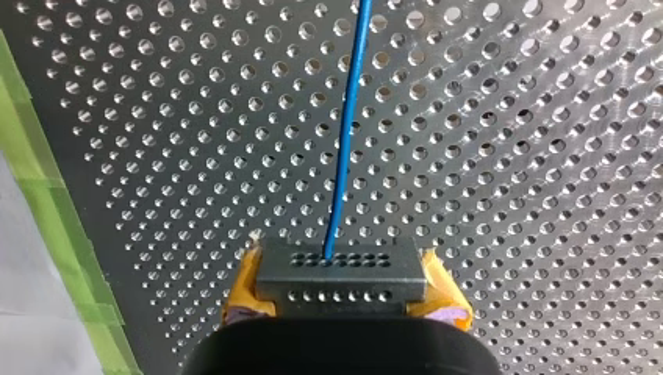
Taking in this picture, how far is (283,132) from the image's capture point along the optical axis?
0.303m

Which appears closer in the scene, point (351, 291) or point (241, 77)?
point (351, 291)

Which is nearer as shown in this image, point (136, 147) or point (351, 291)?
point (351, 291)

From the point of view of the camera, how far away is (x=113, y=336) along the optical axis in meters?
0.443

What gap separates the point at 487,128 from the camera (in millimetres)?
284

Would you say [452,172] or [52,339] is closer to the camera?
[452,172]

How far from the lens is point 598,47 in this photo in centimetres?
25.1

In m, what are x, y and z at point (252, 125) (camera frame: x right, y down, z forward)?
(-0.052, -0.048, 0.304)

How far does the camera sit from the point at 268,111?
0.974ft

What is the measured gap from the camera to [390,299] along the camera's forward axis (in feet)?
0.370

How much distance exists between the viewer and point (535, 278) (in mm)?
339

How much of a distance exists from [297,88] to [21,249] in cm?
29.1

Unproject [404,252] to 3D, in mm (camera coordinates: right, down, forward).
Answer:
(18, 13, 121)

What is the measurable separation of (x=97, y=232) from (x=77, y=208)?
24mm

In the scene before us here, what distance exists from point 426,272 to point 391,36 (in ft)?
0.587

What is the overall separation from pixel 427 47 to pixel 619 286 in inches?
8.66

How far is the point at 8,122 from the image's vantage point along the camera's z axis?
329mm

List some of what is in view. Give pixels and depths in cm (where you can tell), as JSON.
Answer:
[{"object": "blue cable", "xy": [344, 133]}, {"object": "black connector", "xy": [340, 285], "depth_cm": 11.1}]
